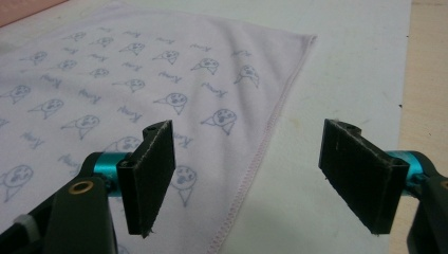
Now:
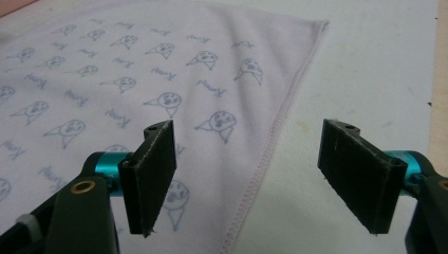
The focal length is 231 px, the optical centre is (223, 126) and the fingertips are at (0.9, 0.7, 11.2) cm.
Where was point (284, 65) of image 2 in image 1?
[278, 72]
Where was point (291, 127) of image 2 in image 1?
[284, 123]
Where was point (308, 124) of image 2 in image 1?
[298, 121]
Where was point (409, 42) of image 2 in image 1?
[385, 55]
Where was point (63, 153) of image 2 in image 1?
[81, 143]
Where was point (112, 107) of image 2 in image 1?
[124, 104]
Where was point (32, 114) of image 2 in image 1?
[48, 110]
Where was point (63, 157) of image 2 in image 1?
[81, 146]
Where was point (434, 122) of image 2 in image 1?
[404, 121]
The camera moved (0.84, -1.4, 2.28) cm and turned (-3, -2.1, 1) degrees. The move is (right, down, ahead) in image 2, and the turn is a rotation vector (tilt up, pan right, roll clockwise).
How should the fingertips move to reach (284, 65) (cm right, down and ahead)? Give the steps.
Match in image 1: (278, 72)
Lens distortion: small
With the camera's turn undone = (278, 72) rotated by (3, 2.1, -1) degrees = (287, 57)
Shift in y = 57 - 65 = -8 px, too small to triangulate
Estimated depth ~ 20.3 cm
Right of the camera = (x - centre x) * depth / focal length = (284 - 223) * 20.3 / 231 = 5.4 cm
Down from the camera = (y - centre y) * depth / focal length = (65 - 126) * 20.3 / 231 = -5.4 cm
Offset = (right, down, depth) - fingertips = (5.4, -5.4, 20.3) - (0.9, 0.7, 11.2) = (4.5, -6.1, 9.1) cm
Between the fingers? no
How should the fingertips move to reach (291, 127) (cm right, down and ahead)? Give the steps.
Match in image 1: (284, 123)
Lens distortion: small
With the camera's turn undone = (284, 123) rotated by (3, 2.1, -1) degrees = (293, 110)
Shift in y = 110 - 127 = -17 px
Pixels from centre = 110 - 126 = -16 px
Depth = (focal length * move down - pixels from centre * move ahead) / shift = (231 * (-1.4) - (-16) * 2.28) / (-17) = (-323.4 - (-36.48)) / (-17) = -286.92 / (-17) = 16.9 cm
Right of the camera = (x - centre x) * depth / focal length = (291 - 223) * 16.9 / 231 = 5.0 cm
Down from the camera = (y - centre y) * depth / focal length = (127 - 126) * 16.9 / 231 = 0.1 cm
Offset = (right, down, depth) - fingertips = (5.0, 0.1, 16.9) - (0.9, 0.7, 11.2) = (4.1, -0.6, 5.7) cm
Between the fingers? no
